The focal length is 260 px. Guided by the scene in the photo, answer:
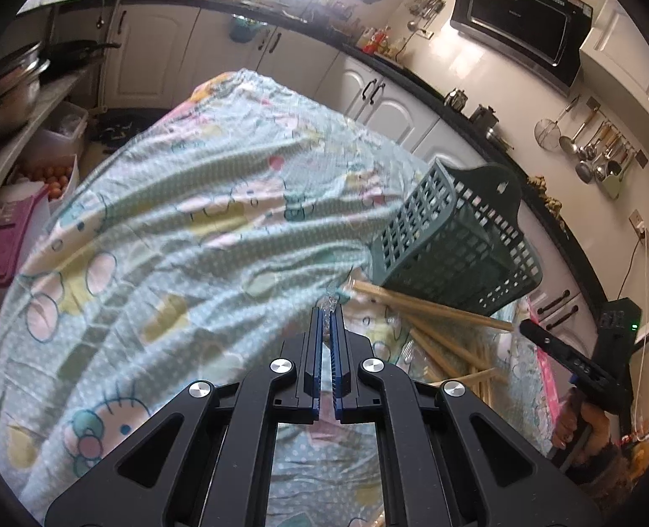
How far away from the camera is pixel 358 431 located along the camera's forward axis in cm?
15.4

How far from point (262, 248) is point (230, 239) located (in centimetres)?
2.8

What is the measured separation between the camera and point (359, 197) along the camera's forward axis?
325 mm

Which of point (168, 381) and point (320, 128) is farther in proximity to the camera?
point (320, 128)

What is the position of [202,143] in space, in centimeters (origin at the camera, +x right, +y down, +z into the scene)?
(-14.0, -13.7, 25.1)

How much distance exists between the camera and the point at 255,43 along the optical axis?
0.91 meters

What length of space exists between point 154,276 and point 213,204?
0.282 feet

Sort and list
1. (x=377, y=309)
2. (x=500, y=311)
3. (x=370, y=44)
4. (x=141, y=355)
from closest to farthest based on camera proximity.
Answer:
(x=141, y=355) → (x=377, y=309) → (x=500, y=311) → (x=370, y=44)

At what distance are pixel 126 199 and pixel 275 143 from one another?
204 millimetres

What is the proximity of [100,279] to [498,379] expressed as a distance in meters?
0.42

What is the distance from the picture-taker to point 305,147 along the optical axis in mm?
348

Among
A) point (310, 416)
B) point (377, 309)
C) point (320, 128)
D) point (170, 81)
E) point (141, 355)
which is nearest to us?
point (310, 416)

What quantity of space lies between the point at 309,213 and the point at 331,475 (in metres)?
0.23

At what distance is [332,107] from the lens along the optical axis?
1.25m

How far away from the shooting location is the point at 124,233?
0.15 metres

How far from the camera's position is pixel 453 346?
239mm

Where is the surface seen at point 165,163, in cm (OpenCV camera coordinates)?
(-15.7, -9.8, 20.7)

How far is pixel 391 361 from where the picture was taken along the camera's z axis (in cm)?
20.4

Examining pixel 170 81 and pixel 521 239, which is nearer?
pixel 521 239

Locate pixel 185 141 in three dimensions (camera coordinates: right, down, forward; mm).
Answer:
(-157, -137, 239)

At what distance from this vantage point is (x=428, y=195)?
215 millimetres

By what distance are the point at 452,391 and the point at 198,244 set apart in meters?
0.19

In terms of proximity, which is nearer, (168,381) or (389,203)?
(168,381)
